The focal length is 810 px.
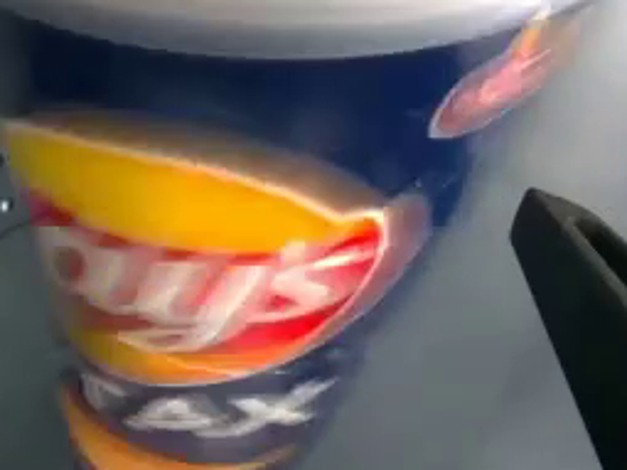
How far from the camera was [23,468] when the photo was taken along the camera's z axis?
229 millimetres

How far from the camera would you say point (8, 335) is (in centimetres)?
25.3

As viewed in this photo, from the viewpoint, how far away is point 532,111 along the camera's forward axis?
0.344 metres

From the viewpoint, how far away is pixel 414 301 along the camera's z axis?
283 millimetres

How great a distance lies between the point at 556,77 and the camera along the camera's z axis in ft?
1.171

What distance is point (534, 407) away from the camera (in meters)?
0.268

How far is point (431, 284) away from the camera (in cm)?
28.8

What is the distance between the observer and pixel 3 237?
10.80 inches

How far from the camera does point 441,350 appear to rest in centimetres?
27.4
